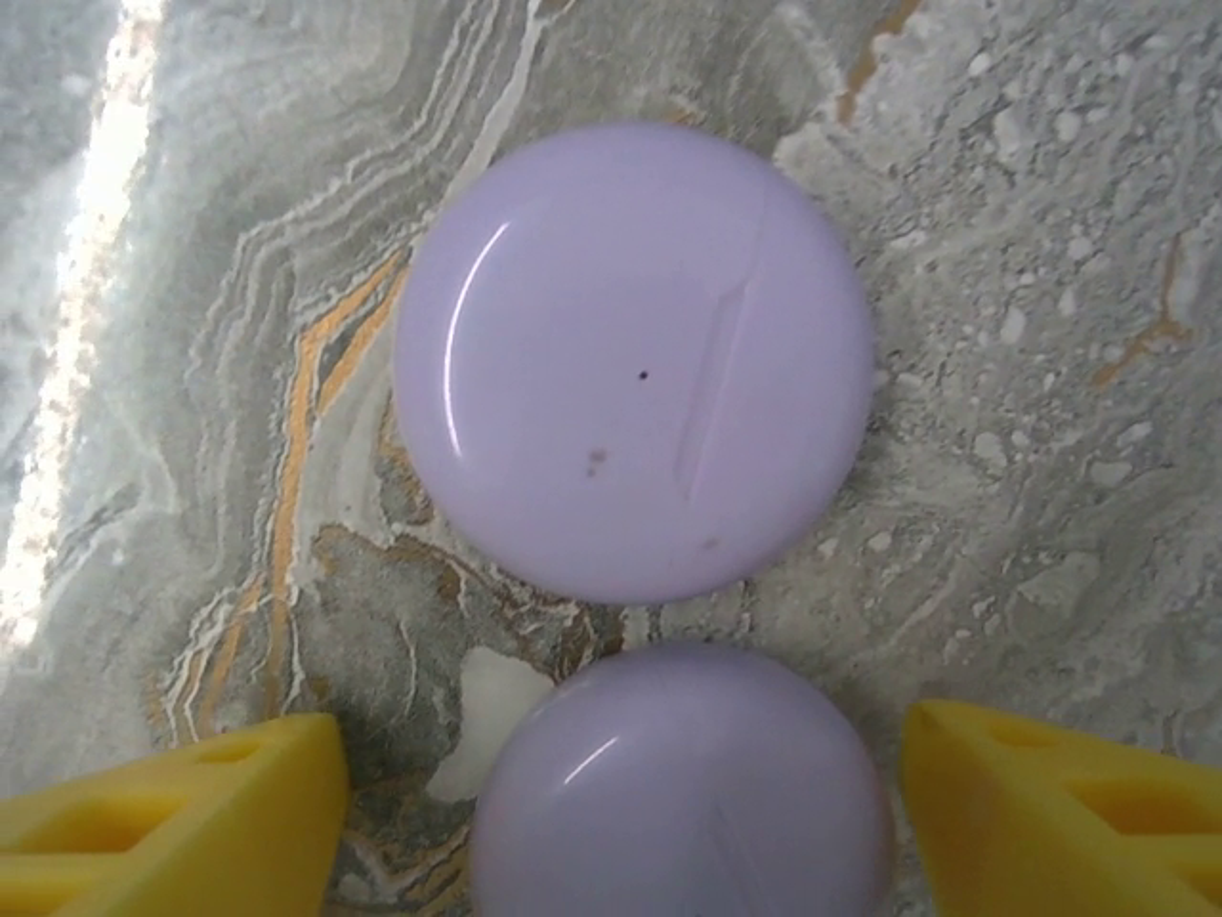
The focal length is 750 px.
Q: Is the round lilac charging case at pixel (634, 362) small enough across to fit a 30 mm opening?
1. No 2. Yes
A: 1. No
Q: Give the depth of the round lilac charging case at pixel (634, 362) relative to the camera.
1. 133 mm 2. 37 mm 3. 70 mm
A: 3. 70 mm
